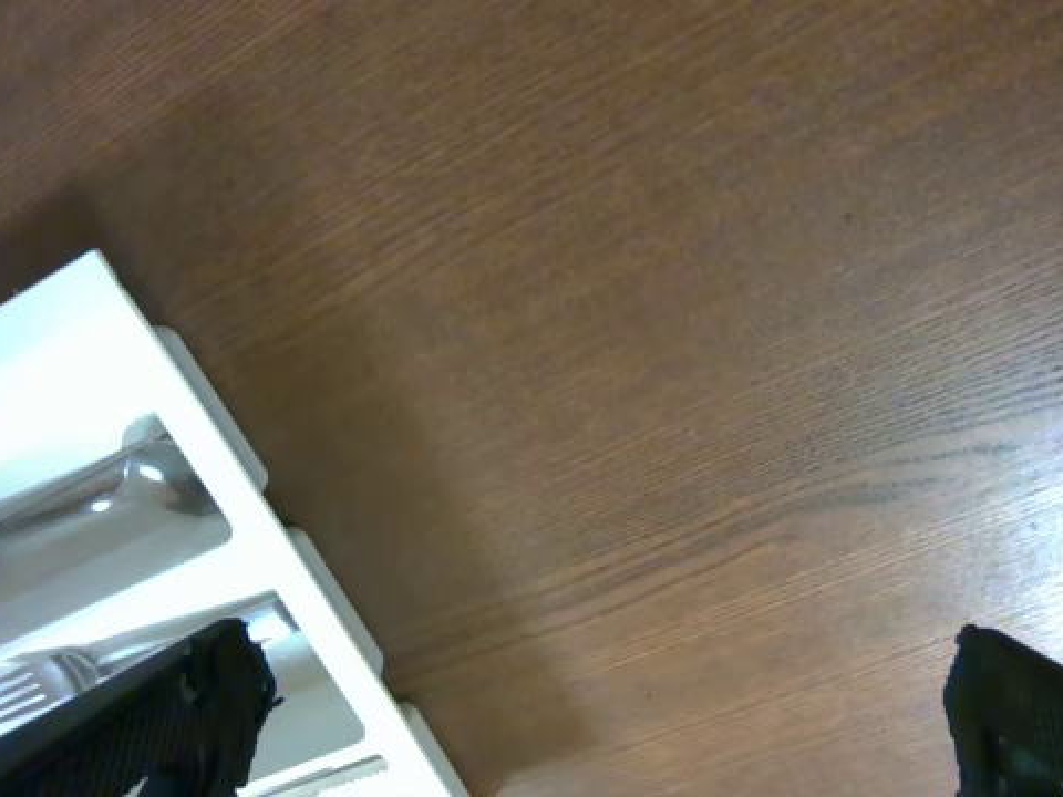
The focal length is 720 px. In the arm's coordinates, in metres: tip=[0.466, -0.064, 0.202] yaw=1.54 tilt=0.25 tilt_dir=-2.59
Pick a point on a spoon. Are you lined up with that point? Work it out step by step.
Spoon: at (145, 477)
Where the gripper would land: (675, 370)
Offset right in the picture ≈ -0.253 m
Offset up in the picture ≈ -0.061 m
Picture right, in the arm's axes = (cos(yaw), sin(yaw)) = (cos(1.54), sin(1.54)) = (0.031, 1.000)
Picture up, in the arm's axes = (-sin(yaw), cos(yaw)) = (-1.000, 0.031)
Move = offset right · picture right + offset up · picture up = -0.253 · (0.031, 1.000) + (-0.061) · (-1.000, 0.031) = (0.053, -0.255) m
Target = tip + move = (0.466, -0.064) + (0.053, -0.255) = (0.519, -0.319) m
Length of the move = √(0.053² + (-0.255)²) = 0.260 m
Lined up (within 0.02 m)? 0.260 ≥ 0.02, so no
